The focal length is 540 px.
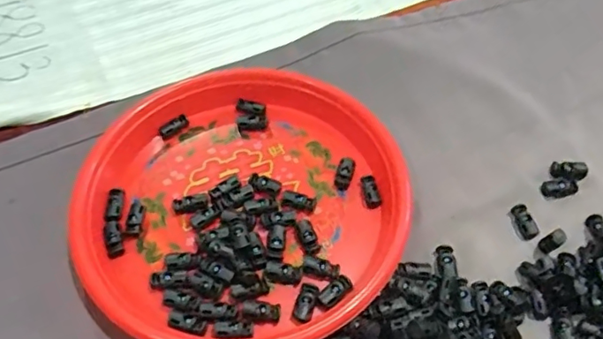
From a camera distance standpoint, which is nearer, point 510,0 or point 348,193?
point 348,193

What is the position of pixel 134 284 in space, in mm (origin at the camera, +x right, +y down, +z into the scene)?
(-122, 85, 395)

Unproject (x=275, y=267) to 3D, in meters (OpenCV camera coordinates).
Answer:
(-0.020, 0.073, 0.401)

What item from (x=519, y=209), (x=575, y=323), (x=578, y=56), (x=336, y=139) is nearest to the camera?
(x=575, y=323)

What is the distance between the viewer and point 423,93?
0.506 m

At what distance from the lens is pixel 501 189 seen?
446 mm

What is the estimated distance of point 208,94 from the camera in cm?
49.0

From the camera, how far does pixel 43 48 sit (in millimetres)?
561

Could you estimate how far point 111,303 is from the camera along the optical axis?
382 mm

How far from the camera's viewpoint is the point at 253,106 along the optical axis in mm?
496

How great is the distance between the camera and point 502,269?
16.18 inches

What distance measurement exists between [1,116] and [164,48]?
16.8cm

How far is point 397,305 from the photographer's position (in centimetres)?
37.7

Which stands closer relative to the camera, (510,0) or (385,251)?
(385,251)

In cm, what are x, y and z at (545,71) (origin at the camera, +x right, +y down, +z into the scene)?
(24.3, -9.8, 53.3)

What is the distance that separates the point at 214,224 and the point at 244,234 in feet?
0.104

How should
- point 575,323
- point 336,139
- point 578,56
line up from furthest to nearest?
point 578,56 > point 336,139 > point 575,323

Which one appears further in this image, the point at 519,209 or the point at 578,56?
the point at 578,56

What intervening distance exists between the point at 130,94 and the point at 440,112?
0.295m

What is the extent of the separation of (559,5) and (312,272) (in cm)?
42.7

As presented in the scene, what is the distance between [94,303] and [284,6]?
37.2 cm

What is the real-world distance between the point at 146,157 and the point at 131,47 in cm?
15.8

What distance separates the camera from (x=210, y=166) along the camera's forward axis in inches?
18.29
